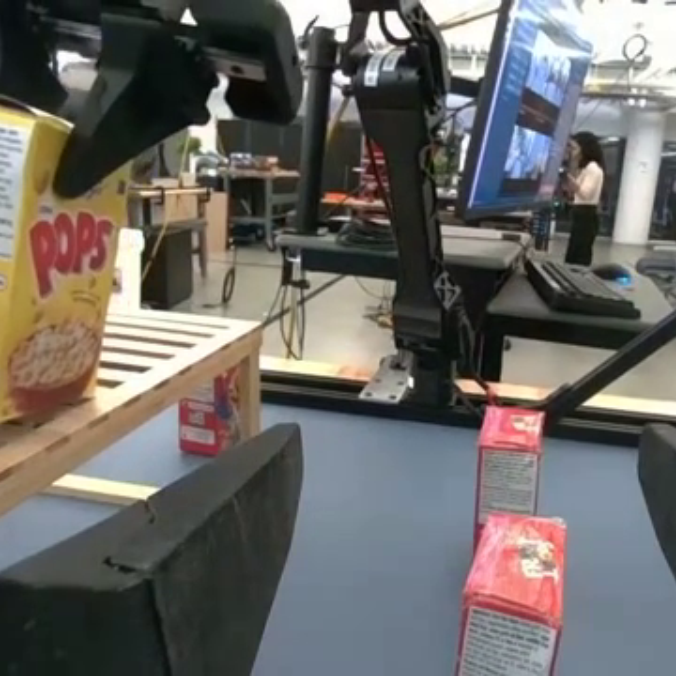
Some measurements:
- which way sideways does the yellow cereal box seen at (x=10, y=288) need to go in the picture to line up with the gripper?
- Right.
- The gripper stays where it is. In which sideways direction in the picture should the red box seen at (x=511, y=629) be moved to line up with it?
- Left.
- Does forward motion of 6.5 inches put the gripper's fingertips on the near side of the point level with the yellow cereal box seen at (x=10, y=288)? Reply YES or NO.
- NO.
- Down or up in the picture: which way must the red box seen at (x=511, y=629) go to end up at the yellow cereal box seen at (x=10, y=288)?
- Up.
